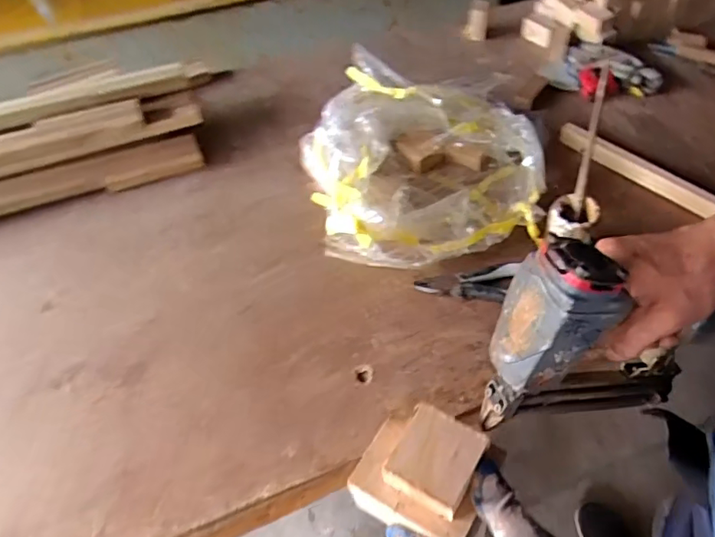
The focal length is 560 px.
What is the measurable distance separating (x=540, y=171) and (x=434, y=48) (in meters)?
0.38

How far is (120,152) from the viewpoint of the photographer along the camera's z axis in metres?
0.89

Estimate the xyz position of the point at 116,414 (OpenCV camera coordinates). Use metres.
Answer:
(-0.269, 0.168, 0.697)

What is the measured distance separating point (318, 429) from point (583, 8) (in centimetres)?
84.3

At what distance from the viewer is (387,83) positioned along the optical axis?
90.4cm

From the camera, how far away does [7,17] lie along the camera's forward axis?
1689 mm

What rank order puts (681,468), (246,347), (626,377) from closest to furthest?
(681,468) → (626,377) → (246,347)

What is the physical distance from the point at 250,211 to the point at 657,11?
2.626 feet

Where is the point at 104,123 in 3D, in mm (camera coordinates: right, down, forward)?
(-360, -211, 896)

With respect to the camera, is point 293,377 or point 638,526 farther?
point 638,526

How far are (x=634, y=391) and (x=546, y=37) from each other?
30.21 inches

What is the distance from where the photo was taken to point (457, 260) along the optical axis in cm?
78.7

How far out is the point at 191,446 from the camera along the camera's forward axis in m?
0.66

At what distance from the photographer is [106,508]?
627 millimetres

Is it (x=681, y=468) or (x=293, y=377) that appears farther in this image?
(x=293, y=377)

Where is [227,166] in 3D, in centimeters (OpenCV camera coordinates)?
(-20.0, -16.2, 94.6)

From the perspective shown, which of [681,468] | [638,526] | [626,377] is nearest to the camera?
[681,468]

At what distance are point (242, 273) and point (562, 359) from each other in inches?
21.55

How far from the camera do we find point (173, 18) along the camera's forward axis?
160.5cm

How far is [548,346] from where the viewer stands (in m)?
0.35

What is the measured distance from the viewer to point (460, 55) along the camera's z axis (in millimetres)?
1015

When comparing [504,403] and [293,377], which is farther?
[293,377]

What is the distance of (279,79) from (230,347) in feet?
1.74
